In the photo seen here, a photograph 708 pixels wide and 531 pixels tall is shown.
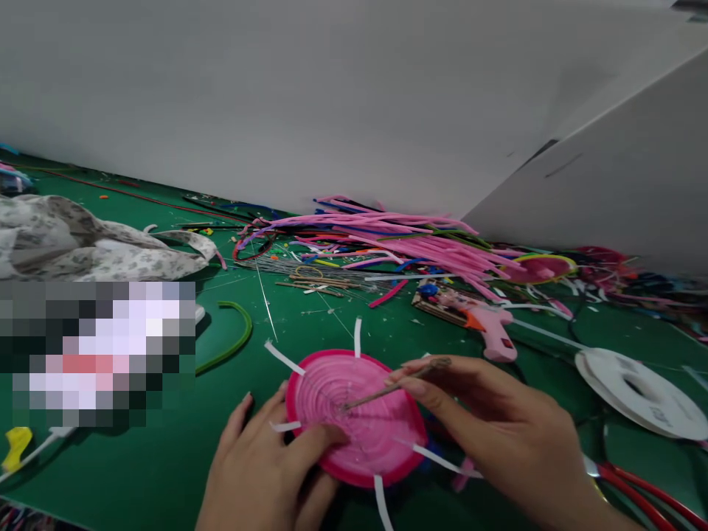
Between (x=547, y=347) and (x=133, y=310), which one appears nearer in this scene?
(x=133, y=310)

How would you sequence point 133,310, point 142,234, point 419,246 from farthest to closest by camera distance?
point 419,246 → point 142,234 → point 133,310

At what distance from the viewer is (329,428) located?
6.78 inches

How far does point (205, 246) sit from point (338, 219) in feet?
0.896

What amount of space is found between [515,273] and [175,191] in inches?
30.94

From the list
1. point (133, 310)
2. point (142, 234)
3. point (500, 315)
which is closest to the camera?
point (133, 310)

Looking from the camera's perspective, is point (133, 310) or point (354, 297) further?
point (354, 297)

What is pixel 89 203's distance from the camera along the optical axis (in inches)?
13.21

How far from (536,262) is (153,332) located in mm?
659

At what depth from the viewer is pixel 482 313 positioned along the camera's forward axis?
39.0 centimetres

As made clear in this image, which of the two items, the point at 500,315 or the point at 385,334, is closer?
the point at 385,334

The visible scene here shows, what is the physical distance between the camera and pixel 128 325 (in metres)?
0.168

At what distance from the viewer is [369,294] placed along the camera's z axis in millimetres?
396

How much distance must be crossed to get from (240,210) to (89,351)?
43.4cm

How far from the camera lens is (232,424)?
17.5cm

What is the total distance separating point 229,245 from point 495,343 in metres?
0.430

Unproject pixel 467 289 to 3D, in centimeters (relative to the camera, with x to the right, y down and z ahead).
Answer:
(19.3, 5.8, 50.2)

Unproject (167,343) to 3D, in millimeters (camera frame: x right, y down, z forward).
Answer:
(-199, 115, 202)

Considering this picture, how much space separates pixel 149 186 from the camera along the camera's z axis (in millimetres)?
451

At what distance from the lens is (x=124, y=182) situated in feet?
1.401

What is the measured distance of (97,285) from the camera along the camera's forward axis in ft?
0.679

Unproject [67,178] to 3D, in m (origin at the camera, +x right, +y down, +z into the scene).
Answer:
(-0.653, -0.275, 0.363)

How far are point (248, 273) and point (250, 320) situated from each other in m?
0.106
